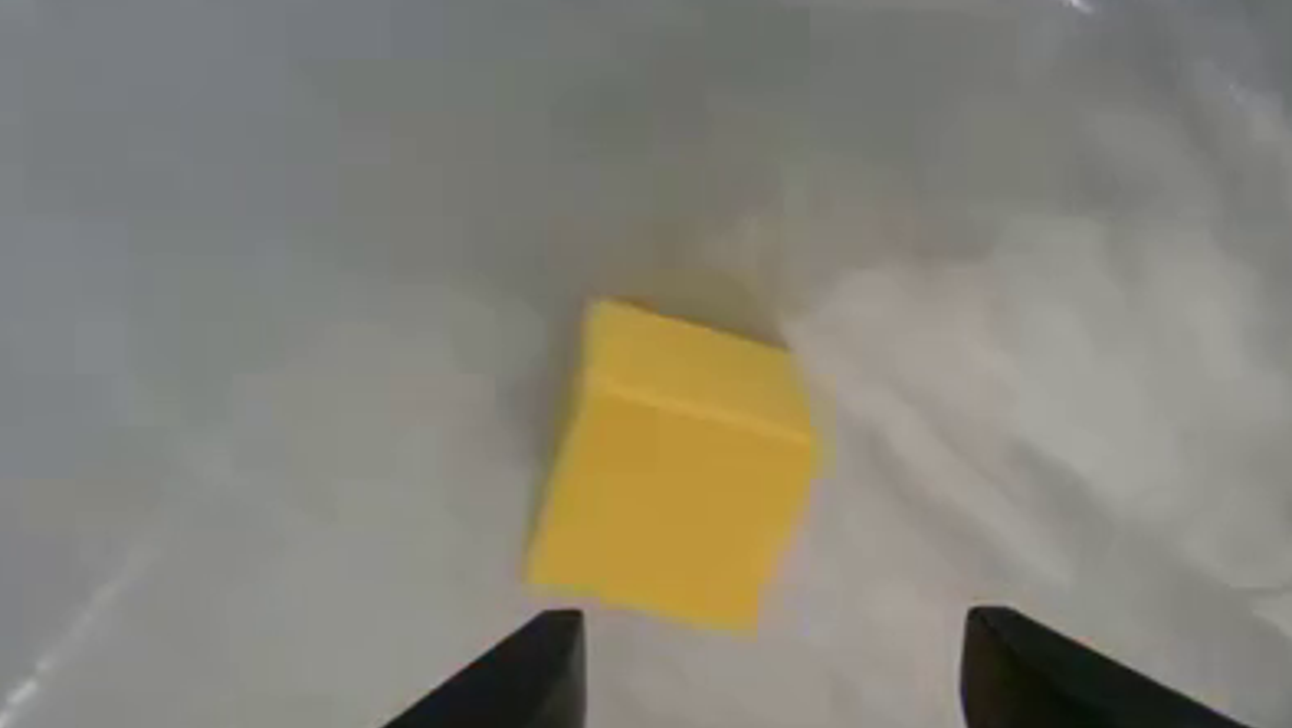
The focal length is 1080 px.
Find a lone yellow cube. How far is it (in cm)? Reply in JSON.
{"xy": [677, 464], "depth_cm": 11.9}
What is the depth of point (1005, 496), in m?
0.153
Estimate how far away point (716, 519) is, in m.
0.123
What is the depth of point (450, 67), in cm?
12.2
